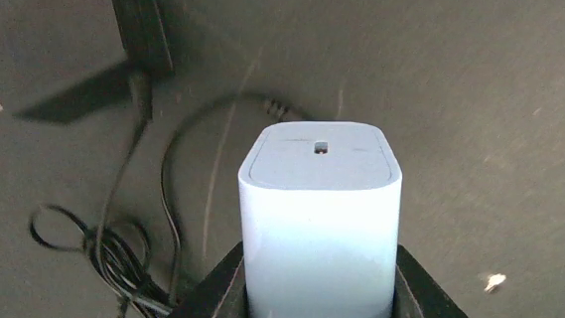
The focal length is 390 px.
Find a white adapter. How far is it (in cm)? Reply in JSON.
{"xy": [321, 183], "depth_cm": 6.9}
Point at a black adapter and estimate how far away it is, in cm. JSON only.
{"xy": [73, 46], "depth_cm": 11.6}
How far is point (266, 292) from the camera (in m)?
0.07
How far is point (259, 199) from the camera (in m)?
0.07
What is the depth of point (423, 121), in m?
0.14
